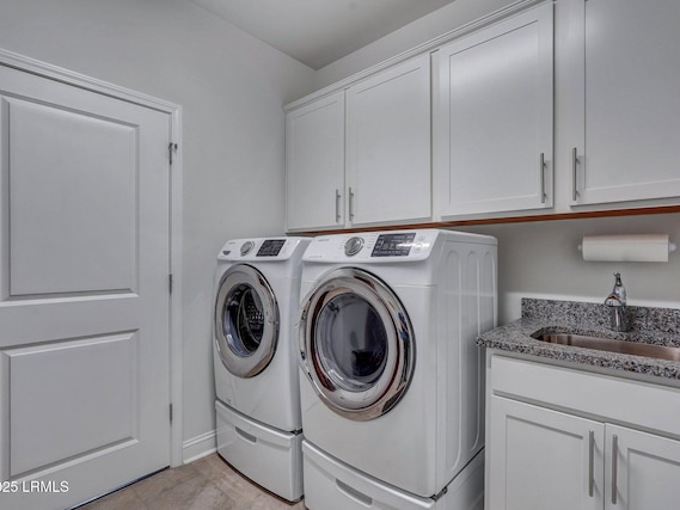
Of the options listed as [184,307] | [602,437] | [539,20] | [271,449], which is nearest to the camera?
[602,437]

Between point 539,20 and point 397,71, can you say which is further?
point 397,71

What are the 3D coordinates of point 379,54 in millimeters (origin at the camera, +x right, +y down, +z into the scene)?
(290, -1449, 2542)

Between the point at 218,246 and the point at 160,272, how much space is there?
0.38 meters

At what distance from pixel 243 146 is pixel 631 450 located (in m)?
2.50

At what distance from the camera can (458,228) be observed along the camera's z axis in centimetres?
217

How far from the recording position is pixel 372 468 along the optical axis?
1419 millimetres

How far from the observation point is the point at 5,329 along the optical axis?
1.63 m

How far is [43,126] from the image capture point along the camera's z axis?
1.72m

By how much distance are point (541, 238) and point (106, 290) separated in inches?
89.6

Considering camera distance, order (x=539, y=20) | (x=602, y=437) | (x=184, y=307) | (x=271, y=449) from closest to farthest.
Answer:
(x=602, y=437), (x=539, y=20), (x=271, y=449), (x=184, y=307)

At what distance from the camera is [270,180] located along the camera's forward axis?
103 inches

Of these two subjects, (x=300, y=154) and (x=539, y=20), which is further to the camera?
(x=300, y=154)

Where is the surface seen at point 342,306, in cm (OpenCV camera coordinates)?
(1, 24, 164)

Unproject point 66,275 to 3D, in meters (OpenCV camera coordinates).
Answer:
(-1.32, 0.10, 1.77)

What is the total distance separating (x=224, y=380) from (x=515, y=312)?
5.58 feet

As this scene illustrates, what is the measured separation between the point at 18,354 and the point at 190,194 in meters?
1.11

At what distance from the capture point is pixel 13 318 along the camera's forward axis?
165cm

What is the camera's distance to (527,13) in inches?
57.9

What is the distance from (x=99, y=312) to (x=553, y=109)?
2330 millimetres

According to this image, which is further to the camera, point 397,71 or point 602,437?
point 397,71

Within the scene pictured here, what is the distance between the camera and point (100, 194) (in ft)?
6.14

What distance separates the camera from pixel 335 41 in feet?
8.38
